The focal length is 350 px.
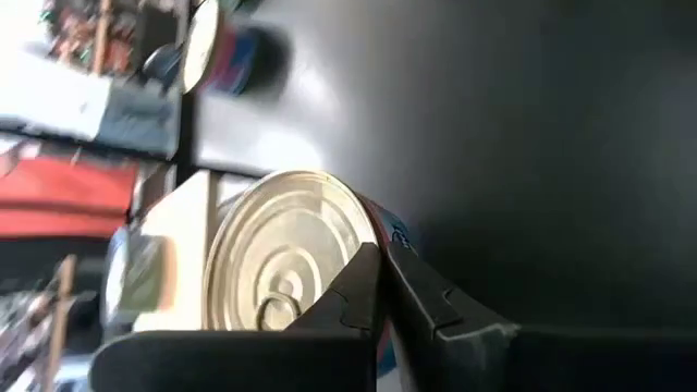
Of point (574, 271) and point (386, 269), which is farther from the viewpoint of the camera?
point (574, 271)

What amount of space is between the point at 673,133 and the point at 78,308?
351.5 centimetres

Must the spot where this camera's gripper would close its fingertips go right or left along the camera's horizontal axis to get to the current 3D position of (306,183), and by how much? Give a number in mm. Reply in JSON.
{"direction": "left", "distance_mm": 27}

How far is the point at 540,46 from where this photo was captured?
0.131 meters

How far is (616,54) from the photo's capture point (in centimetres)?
11.3

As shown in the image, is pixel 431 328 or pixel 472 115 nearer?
pixel 431 328

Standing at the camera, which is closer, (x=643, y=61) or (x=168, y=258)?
(x=643, y=61)

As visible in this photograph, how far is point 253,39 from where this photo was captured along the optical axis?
1.090ft

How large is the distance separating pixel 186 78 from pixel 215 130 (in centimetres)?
6.5

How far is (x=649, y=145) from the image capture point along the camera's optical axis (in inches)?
4.08

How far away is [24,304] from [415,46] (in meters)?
3.237

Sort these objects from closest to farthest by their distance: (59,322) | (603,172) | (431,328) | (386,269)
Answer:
(431,328) → (386,269) → (603,172) → (59,322)

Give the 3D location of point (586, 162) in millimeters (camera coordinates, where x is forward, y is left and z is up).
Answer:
(115, -78, 12)

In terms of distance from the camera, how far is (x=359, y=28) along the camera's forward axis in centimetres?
21.8

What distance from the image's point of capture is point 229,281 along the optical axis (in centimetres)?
14.4

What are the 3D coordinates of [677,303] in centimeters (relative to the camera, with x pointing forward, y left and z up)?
(9.5, -8.9, -2.8)

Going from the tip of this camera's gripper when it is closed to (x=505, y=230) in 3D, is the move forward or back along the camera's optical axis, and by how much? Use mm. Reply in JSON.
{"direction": "forward", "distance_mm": 24}

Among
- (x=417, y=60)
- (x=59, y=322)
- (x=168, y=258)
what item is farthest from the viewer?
(x=59, y=322)

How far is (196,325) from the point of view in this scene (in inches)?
9.71

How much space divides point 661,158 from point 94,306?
3.499 metres

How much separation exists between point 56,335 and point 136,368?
3.166 metres

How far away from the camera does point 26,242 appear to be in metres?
3.495

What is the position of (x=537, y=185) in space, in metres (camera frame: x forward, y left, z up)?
(0.126, -0.067, 0.005)

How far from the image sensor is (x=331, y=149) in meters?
0.224

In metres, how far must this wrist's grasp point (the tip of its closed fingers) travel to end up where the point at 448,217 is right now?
0.055

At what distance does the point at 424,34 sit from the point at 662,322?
15.1cm

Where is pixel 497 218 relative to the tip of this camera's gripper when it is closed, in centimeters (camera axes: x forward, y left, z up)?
(2.7, -4.6, 1.2)
